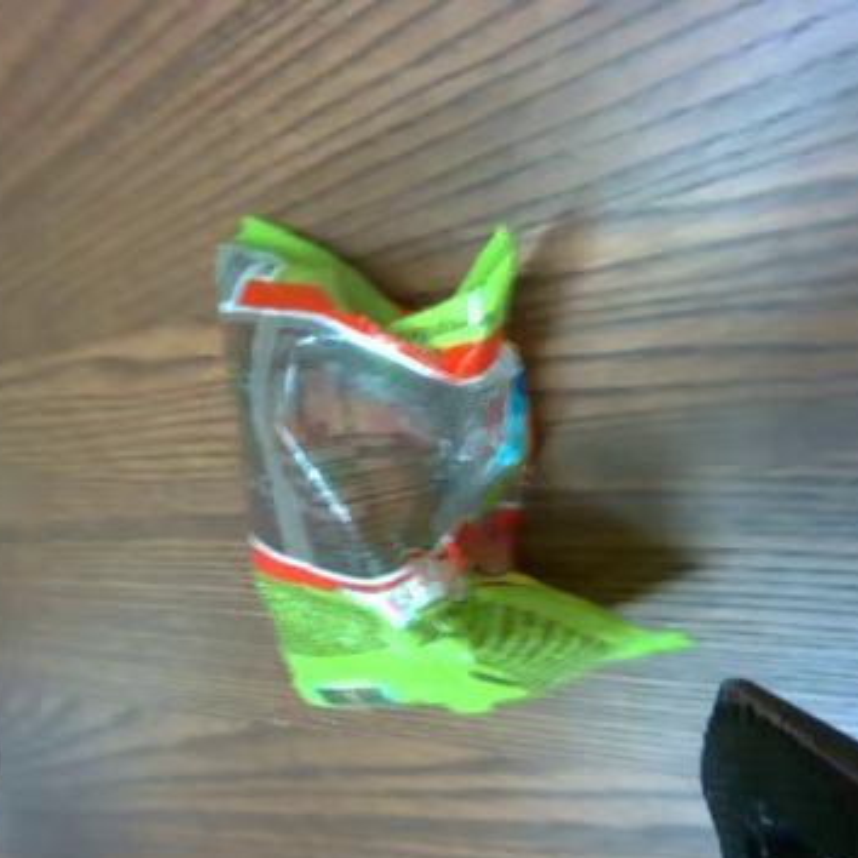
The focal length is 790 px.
Input: The packet at (x=381, y=398) — how much sideways and how much up or down to line up?
Output: The in-plane displacement between the gripper axis and the packet at (x=381, y=398) amounts to 0.8 centimeters right and 0.4 centimeters up.
Input: Is the gripper going to be short of the packet at (x=381, y=398) even after moving 5 centimeters in the direction it points? True or false?
Output: True
